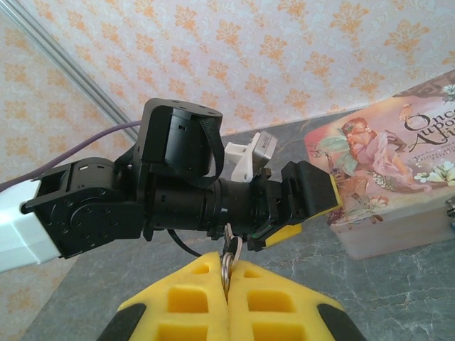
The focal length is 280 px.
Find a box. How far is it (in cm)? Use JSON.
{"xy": [387, 153], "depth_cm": 32.5}
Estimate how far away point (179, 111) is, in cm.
23.2
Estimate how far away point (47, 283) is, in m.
0.716
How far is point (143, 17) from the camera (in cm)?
59.8
